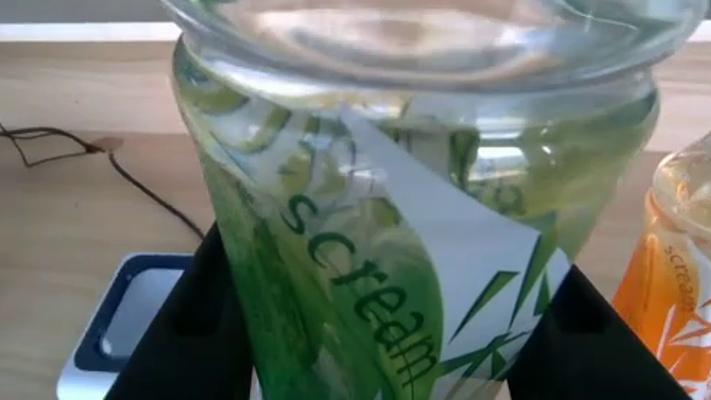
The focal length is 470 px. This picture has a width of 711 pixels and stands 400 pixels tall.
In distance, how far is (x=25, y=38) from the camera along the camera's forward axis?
465 mm

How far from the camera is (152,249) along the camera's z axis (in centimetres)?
42.9

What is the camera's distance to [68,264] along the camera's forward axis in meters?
0.413

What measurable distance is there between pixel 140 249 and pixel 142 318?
0.557 ft

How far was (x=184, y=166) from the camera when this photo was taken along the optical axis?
0.556 meters

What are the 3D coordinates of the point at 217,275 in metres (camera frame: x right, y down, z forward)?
(-0.027, 0.015, 0.092)

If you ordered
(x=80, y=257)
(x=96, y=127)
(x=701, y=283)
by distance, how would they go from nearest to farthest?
(x=701, y=283), (x=80, y=257), (x=96, y=127)

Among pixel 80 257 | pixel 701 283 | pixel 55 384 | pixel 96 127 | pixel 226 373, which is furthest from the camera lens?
pixel 96 127

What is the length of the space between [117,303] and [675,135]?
57.4 centimetres

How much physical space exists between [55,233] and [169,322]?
459 millimetres

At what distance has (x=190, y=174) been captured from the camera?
0.543m

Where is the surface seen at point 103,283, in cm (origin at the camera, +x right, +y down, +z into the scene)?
(-21.4, 7.1, 39.1)

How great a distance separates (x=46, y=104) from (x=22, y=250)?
28.3cm

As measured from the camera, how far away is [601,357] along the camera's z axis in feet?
0.249

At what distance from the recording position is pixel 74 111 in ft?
2.062

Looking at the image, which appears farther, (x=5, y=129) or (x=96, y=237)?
(x=5, y=129)

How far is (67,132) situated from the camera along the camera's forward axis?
64.0cm

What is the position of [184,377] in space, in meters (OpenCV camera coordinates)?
(-0.026, 0.027, 0.069)

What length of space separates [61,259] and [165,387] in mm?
427

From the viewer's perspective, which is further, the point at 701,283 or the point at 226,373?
the point at 701,283

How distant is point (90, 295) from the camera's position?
38.0 centimetres

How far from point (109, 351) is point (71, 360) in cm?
2.0

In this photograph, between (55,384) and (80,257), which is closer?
(55,384)
